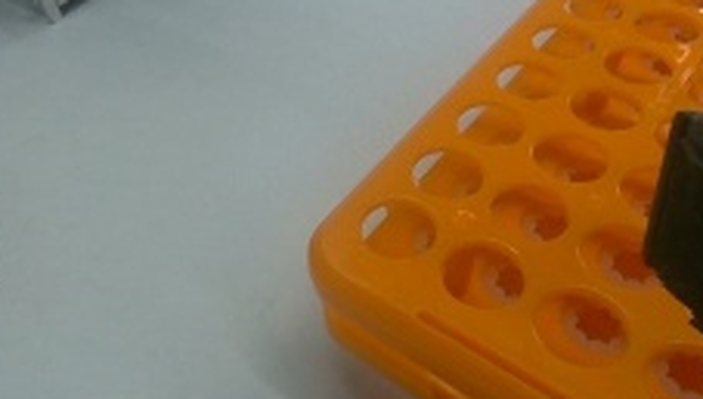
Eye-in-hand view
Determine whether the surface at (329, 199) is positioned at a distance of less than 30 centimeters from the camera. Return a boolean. True
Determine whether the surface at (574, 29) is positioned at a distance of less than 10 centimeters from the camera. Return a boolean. False
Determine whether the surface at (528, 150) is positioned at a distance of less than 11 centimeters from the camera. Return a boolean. False
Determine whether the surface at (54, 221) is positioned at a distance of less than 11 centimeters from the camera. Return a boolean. False
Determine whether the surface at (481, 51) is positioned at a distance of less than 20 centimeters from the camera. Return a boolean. False
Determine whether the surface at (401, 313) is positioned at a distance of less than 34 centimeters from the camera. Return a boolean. True
